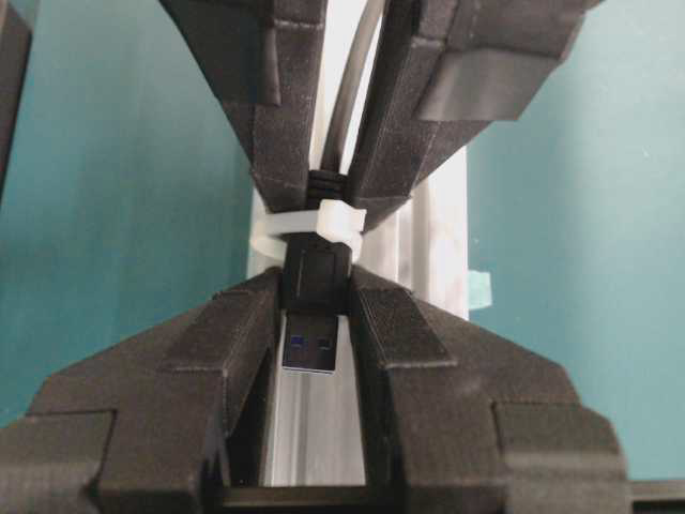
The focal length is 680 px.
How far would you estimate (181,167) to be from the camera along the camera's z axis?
0.222 m

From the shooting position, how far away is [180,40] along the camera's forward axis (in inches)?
9.29

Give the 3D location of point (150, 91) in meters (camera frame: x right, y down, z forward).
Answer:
(-0.060, -0.055, 0.230)

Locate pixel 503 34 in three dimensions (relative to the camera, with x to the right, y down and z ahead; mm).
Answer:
(26, -32, 100)

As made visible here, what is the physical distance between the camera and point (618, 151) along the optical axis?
0.220 metres

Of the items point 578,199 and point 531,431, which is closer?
point 531,431

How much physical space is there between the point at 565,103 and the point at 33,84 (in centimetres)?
18.0

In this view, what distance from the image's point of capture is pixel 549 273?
0.209 m

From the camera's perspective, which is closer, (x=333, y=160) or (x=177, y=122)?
(x=333, y=160)

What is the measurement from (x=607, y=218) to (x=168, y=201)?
139 millimetres

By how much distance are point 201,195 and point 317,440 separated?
0.088m

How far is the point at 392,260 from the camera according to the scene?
7.52 inches

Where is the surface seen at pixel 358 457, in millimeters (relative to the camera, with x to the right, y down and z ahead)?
(7, 52, 174)

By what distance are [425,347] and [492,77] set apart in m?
0.045

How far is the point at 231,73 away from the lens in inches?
4.29

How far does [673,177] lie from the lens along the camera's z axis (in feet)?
0.712

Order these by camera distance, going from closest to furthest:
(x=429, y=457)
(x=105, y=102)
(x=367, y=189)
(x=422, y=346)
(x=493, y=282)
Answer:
1. (x=429, y=457)
2. (x=422, y=346)
3. (x=367, y=189)
4. (x=493, y=282)
5. (x=105, y=102)

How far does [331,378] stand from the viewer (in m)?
0.180

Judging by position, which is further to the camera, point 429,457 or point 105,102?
point 105,102

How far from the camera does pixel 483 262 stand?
21.0 cm

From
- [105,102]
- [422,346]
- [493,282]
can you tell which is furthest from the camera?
[105,102]

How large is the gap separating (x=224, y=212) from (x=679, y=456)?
0.500 ft
